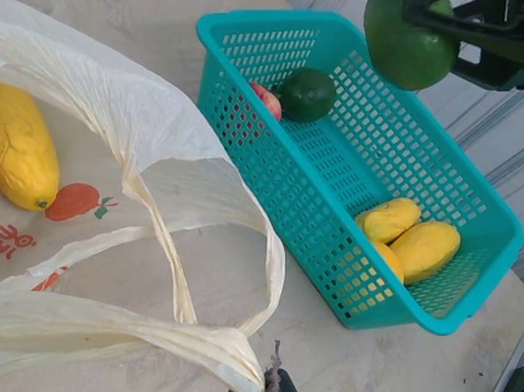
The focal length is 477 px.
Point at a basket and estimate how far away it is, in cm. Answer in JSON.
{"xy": [423, 319], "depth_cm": 36.3}
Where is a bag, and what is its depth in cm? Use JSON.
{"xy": [112, 110], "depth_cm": 28.8}
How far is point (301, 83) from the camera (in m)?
0.550
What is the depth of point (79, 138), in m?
0.416
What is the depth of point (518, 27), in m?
0.268
